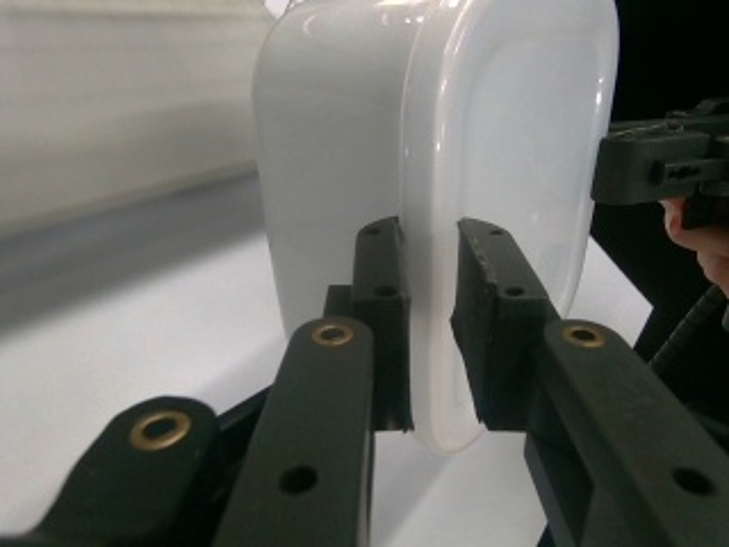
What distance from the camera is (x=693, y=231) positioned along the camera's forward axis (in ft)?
0.704

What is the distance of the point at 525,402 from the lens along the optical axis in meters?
0.083

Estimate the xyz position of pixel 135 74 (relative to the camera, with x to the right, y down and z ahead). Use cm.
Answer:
(-13.8, -12.1, 30.7)

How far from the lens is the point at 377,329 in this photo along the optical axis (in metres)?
0.080

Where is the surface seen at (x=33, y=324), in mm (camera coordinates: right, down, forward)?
(-143, 22, 222)

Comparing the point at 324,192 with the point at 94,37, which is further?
the point at 94,37

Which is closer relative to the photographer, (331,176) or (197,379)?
(331,176)

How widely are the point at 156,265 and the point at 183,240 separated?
0.023 m

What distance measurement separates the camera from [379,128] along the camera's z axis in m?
0.120

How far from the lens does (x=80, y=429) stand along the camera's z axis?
0.210m

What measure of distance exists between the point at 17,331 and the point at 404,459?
19.7 cm

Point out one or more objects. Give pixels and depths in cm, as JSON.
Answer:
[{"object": "container", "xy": [438, 172], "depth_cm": 10.7}]

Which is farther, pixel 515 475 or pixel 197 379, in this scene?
pixel 515 475

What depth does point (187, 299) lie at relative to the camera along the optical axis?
0.865ft

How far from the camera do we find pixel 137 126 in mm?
287

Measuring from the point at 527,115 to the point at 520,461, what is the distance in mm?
245

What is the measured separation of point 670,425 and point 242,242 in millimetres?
271

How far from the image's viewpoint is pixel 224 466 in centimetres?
6.3
